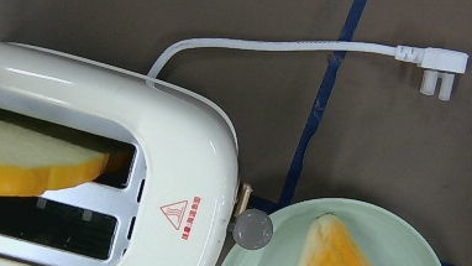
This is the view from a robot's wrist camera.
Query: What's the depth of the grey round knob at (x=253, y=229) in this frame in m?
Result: 0.338 m.
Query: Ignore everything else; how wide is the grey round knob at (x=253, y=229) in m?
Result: 0.023 m.
